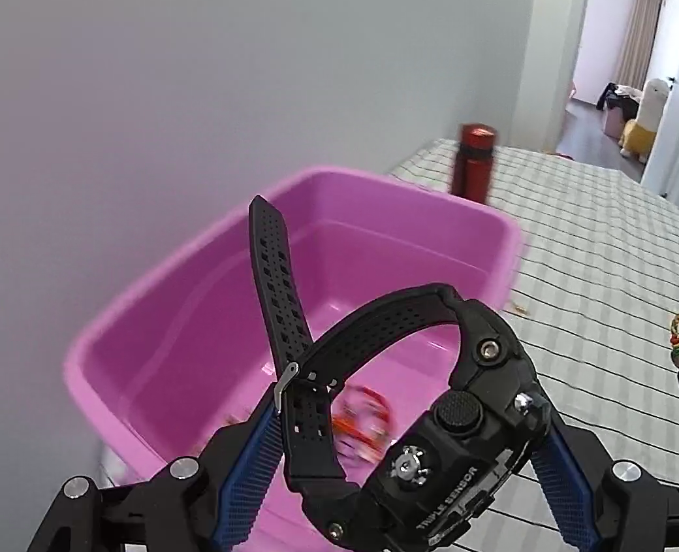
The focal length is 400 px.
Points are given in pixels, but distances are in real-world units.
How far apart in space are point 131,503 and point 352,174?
401 mm

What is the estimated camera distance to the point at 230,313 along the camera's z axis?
39.1cm

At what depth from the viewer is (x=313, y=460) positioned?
3.73 inches

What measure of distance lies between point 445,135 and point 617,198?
511mm

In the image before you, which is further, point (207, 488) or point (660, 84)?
point (660, 84)

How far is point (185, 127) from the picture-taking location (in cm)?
37.9

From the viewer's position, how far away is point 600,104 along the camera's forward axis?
3980 mm

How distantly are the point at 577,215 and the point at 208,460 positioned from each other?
33.27 inches

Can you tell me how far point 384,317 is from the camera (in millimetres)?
98

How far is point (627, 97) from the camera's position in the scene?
3158mm

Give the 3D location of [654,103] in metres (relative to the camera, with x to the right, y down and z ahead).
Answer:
(2.748, -1.621, 2.532)

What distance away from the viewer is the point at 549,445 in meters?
0.077

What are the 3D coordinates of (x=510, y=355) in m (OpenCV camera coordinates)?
(0.033, 0.015, 0.071)

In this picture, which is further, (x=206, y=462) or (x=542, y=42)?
(x=542, y=42)

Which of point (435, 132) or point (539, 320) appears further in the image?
point (435, 132)

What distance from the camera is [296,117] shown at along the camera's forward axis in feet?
1.720

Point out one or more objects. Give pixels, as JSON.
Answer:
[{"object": "black sport watch", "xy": [407, 425]}]

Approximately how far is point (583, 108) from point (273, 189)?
560.2cm
